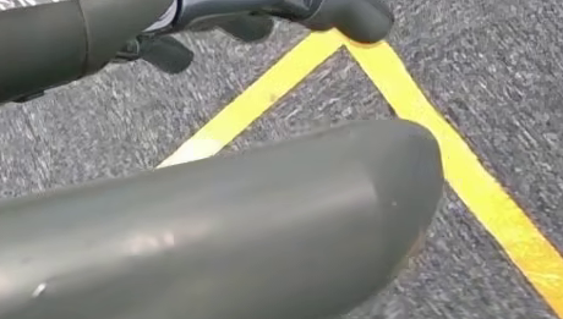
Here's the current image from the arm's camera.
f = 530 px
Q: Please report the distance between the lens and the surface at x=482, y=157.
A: 38.5 cm
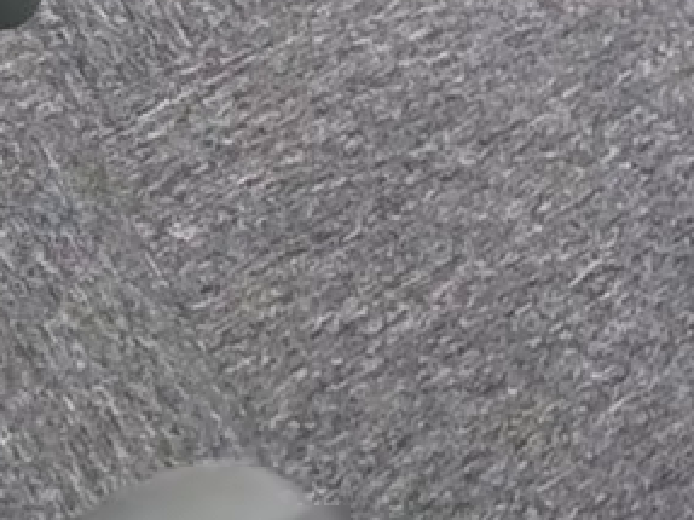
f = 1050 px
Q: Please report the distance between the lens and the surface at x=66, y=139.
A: 44.9 cm
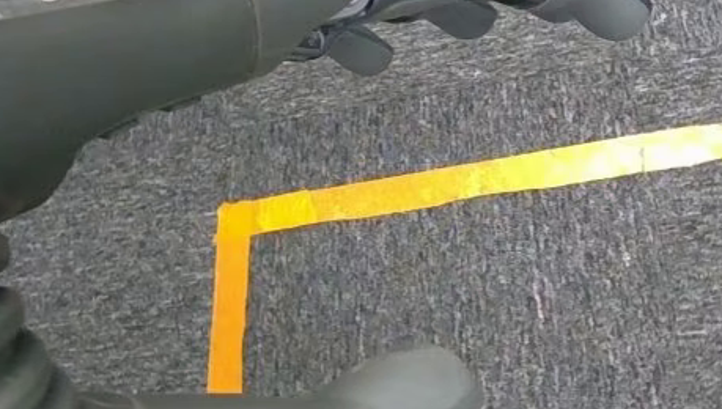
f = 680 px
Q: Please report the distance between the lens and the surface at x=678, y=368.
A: 36.8 cm
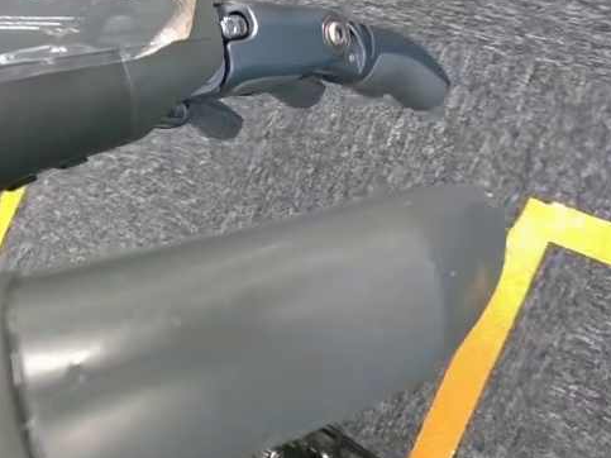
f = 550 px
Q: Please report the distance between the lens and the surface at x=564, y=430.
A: 35.3 cm
